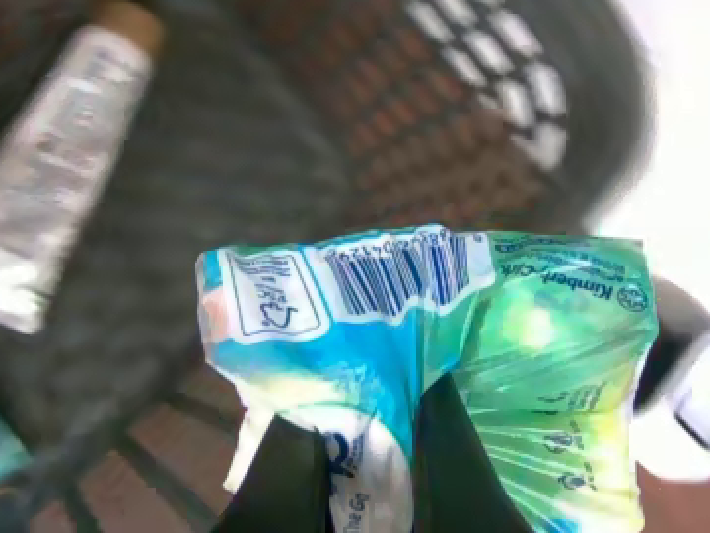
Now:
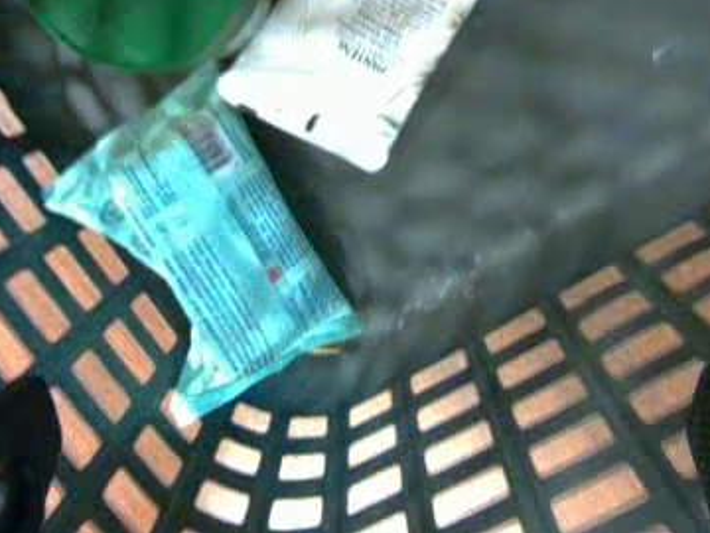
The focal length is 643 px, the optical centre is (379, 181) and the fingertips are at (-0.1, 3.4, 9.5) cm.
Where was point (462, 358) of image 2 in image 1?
[116, 454]
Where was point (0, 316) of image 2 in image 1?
out of view
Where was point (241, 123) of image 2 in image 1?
out of view
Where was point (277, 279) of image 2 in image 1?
out of view
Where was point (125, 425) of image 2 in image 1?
out of view
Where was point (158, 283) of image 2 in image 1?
out of view
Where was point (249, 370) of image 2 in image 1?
out of view
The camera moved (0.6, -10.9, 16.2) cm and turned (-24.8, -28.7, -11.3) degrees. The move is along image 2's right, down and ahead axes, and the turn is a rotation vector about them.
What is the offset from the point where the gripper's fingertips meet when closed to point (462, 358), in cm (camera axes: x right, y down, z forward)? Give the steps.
Match in image 1: (116, 454)
Lens distortion: small
Corrected for the turn = (116, 454) rotated by (24.8, 28.7, 11.3) degrees = (445, 131)
Parallax in y = 131 − 358 = -227 px
Pixels from centre = 131 − 181 = -50 px
Depth = (focal length × move down − pixels from centre × move ahead) ÷ parallax = (643 × (-10.9) − (-50) × 16.2) ÷ (-227) = (-7008.7 − (-810)) ÷ (-227) = -6198.7 ÷ (-227) = 27.3 cm
Right of the camera = (x − centre x) × depth ÷ focal length = (462 − 379) × 27.3 ÷ 643 = 3.5 cm
Down from the camera = (y − centre y) × depth ÷ focal length = (358 − 181) × 27.3 ÷ 643 = 7.5 cm
Offset = (right, down, depth) − fingertips = (3.5, 7.5, 27.3) − (-0.1, 3.4, 9.5) = (3.6, 4.1, 17.8) cm
Between the fingers? no
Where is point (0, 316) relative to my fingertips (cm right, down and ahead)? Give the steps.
Match in image 1: out of view, so can't triangulate
Depth by eye ≈ 20.0 cm
Right of the camera ≈ -11.9 cm
Down from the camera ≈ 4.3 cm
Offset = (right, down, depth) − fingertips = (-11.9, 4.3, 20.0) − (-0.1, 3.4, 9.5) = (-11.8, 0.9, 10.5) cm
Between the fingers? no
